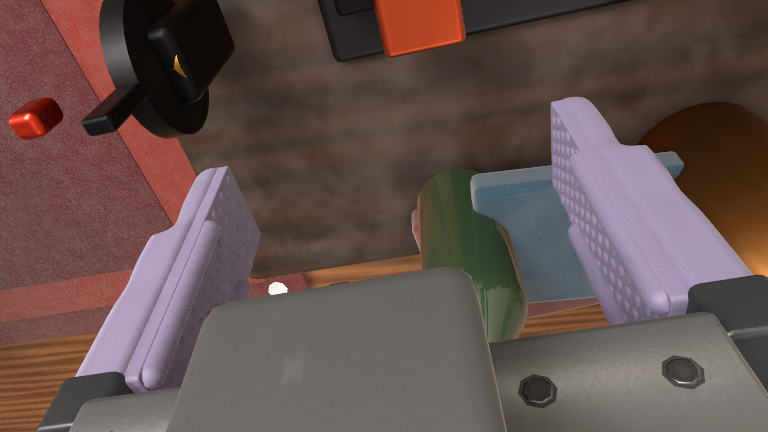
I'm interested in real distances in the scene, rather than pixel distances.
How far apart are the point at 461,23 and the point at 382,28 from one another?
0.056 metres

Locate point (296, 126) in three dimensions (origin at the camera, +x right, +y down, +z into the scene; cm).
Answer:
(-8.9, -9.1, 52.3)

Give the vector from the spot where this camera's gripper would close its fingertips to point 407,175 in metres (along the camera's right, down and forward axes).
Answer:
(0.023, -0.031, 0.399)

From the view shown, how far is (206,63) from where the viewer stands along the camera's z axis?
1.235 feet

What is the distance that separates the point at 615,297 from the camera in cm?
11.3

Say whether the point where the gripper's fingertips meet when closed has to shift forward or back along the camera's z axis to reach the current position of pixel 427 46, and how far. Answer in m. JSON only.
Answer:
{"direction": "forward", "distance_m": 0.215}

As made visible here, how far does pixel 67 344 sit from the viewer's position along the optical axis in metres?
2.032

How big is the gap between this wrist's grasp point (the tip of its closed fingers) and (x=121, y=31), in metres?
0.243

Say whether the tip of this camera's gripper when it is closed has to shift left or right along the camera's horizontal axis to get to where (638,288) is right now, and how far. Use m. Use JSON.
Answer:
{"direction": "right", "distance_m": 0.042}

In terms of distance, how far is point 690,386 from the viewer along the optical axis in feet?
0.204

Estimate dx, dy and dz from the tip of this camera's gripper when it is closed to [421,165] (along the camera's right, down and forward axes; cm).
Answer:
(3.7, -4.1, 39.1)

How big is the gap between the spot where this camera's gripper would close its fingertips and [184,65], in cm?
24.9

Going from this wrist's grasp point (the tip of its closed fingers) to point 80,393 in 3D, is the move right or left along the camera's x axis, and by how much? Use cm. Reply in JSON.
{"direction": "left", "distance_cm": 5.8}

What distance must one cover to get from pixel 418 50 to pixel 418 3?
3.3 centimetres

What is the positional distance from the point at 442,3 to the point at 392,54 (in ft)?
0.162

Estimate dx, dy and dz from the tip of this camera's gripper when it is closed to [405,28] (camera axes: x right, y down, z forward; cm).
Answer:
(1.3, -12.0, 20.7)

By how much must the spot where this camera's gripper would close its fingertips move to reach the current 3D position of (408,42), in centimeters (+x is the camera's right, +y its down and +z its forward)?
(1.5, -11.2, 21.3)

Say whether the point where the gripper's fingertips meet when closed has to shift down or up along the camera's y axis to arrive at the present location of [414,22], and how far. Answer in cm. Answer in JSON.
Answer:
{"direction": "up", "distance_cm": 12.3}

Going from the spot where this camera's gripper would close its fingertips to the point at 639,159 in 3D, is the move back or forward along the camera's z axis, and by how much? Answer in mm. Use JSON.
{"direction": "back", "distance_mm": 44}

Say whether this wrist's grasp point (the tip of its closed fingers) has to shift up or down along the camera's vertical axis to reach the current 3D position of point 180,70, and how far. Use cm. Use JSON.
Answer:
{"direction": "up", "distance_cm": 8.5}
